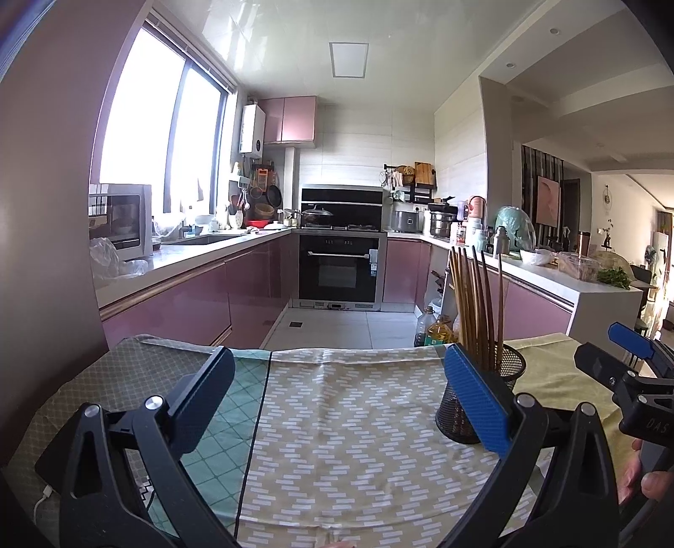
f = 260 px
How far is the patterned cloth at pixel (354,426) from where the picture was taken? Answer in a sentence.
The photo places the patterned cloth at pixel (354,426) at a depth of 0.26 m.
Which one's nearer, point (554,343) or point (144,159)? Answer in a sentence.
Between point (554,343) and point (144,159), the one that comes first in depth is point (554,343).
Depth reading at point (351,157)? Answer in a sentence.
The z-distance from the camera to point (351,157) is 2.75 m.
In this image, which is closer: point (354,311) or point (177,372)? Answer in a sentence.
When point (354,311) and point (177,372) are compared by distance to the camera, the closer is point (177,372).
Please tell me the depth of point (220,265) as seen from the camera. Answer in a sentence.
The z-distance from the camera to point (220,265) is 1.03 m.
